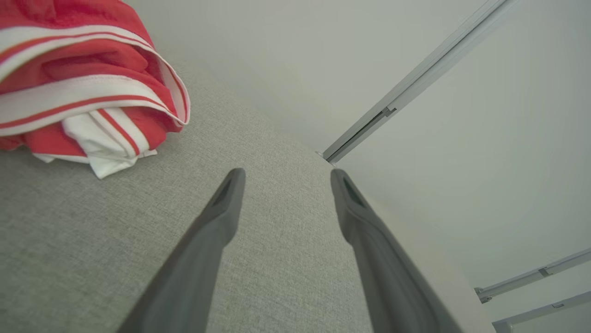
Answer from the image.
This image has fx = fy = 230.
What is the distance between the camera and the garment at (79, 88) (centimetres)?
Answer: 14.5
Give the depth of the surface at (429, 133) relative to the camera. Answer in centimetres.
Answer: 70.4
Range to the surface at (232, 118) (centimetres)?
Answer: 33.6
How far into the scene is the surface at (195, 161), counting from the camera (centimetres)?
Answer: 23.7
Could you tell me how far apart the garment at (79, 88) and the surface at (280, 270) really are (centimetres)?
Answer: 21.3
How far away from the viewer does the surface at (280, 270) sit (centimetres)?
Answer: 21.8
